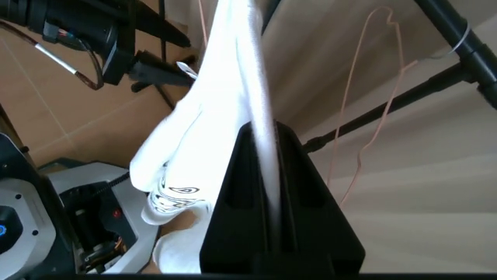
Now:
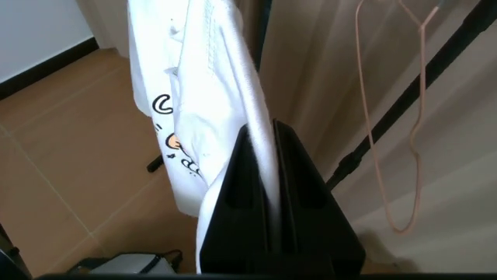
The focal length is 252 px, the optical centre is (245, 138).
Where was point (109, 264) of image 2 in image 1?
[84, 168]
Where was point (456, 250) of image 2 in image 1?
[369, 226]
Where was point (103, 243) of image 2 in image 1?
[78, 146]
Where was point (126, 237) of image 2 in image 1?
[101, 147]
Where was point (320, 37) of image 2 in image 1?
[330, 24]
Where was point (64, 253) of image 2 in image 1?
[38, 147]
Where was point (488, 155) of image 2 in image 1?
[417, 168]
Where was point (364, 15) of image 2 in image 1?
[373, 21]
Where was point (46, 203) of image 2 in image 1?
[22, 94]
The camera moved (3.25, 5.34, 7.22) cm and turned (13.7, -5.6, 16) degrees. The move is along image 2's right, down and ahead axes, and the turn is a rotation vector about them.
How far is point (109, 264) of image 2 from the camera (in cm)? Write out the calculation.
In image 1: (84, 168)
Lens distortion: small
Without the rotation = (84, 168) rotated by (-13.7, 5.6, -16) degrees = (129, 270)
Parallax in x = 129 - 109 = 20 px
Pixels from centre = 129 - 245 = -116 px
Depth = (focal length * move right - pixels from centre * move ahead) / parallax = (252 * 3.25 - (-116) * 7.22) / 20 = (819 - (-837.52)) / 20 = 1656.52 / 20 = 82.8 cm
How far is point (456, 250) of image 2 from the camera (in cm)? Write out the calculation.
In image 1: (369, 226)
Lens distortion: small
Without the rotation = (369, 226) rotated by (-13.7, 5.6, -16) degrees = (450, 258)
Parallax in y = 258 - 250 = 8 px, too small to triangulate
Estimated depth: about 76.1 cm
